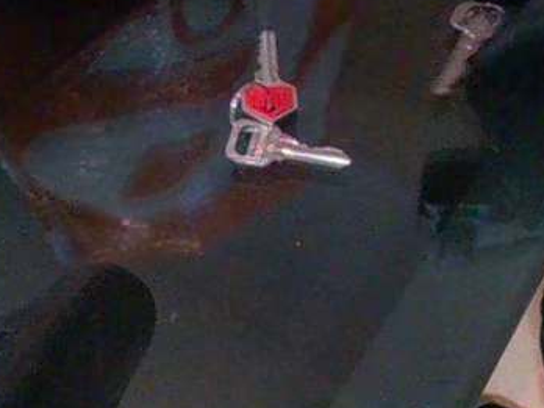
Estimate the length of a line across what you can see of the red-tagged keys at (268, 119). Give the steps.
Physical size ≈ 3.4 cm
Endpoints: (225, 146), (298, 102)
Apparent size = √((298 - 225)² + (146 - 102)²) = 85 px
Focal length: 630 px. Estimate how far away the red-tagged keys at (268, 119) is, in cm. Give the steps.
Distance = focal length × physical size / apparent size = 630 × 3.4 / 85 = 25.2 cm
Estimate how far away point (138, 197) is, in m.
0.236
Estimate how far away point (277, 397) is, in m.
0.207
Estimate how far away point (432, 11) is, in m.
0.268
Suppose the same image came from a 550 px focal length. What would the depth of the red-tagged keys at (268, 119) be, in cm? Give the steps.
Distance = focal length × physical size / apparent size = 550 × 3.4 / 85 = 22.0 cm
